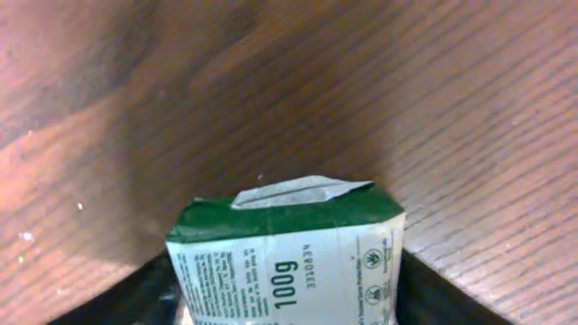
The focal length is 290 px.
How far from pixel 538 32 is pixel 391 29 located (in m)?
0.04

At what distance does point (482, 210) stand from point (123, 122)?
4.48 inches

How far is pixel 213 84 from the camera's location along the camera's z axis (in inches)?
3.27

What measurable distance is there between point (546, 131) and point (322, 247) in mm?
77

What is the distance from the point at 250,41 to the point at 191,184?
46 millimetres

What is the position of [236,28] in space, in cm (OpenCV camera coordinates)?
(-1.4, -3.6, 7.9)

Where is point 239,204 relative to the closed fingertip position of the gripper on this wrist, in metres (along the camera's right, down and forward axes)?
(-0.012, -0.024, -0.018)

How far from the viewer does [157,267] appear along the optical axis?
0.08 meters

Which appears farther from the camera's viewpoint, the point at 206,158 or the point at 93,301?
the point at 206,158

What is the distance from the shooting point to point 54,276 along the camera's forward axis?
100 mm

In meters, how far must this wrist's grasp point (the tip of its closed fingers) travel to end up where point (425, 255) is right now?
0.05

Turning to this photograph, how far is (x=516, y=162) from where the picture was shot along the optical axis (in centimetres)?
8.8

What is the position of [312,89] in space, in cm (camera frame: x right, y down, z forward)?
(0.8, -2.0, 8.3)

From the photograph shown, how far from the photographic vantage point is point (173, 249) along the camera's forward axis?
64 mm

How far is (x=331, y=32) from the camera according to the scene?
0.08 meters

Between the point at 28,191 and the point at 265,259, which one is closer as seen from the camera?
the point at 265,259

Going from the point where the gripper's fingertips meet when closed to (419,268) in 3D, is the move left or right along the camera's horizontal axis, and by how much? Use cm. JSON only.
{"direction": "right", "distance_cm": 3.7}

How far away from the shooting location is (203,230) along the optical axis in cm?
6.6

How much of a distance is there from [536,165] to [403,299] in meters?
0.06

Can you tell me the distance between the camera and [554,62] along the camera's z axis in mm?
80

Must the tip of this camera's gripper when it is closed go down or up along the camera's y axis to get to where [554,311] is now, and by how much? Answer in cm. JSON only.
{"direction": "down", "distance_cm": 1.7}

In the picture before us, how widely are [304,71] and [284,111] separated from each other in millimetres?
12

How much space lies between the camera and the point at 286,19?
0.08 meters

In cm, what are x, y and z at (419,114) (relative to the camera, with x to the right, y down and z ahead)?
(3.9, -1.4, 8.5)

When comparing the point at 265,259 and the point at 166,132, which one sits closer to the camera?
the point at 265,259
